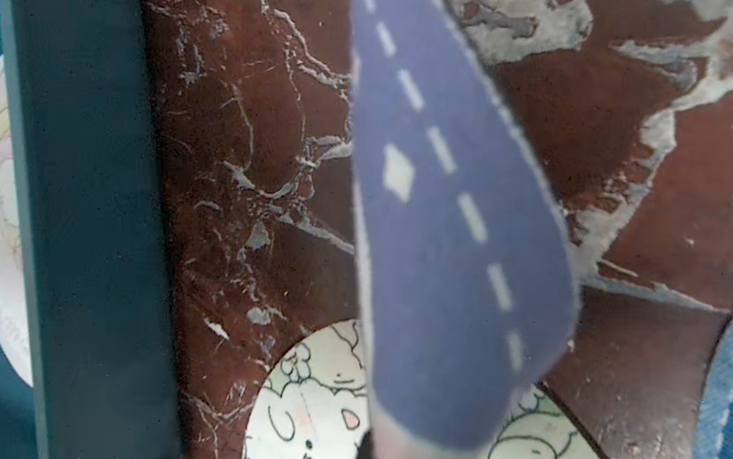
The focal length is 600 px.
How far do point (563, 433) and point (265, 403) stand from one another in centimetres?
12.8

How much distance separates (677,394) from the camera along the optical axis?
0.576 feet

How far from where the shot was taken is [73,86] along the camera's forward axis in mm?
232

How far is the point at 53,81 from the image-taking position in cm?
22.4

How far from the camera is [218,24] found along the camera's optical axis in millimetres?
252

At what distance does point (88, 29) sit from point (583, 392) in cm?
22.1

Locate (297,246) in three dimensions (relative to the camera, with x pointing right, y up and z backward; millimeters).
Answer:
(-27, -5, -248)

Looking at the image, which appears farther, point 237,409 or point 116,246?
point 237,409

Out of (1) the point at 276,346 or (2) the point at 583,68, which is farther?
(1) the point at 276,346

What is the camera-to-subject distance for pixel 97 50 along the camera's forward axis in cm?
24.2

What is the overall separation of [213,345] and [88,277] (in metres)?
0.066

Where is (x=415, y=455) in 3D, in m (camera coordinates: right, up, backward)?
(0.006, -0.024, -0.077)

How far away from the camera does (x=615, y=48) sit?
6.47 inches

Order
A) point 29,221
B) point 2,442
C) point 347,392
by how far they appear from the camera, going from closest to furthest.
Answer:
1. point 29,221
2. point 347,392
3. point 2,442

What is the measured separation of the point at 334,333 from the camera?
242mm

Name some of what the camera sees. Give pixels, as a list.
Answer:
- purple coaster (450, 186)

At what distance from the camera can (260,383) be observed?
275mm

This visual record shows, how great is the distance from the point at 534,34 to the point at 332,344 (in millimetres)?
134
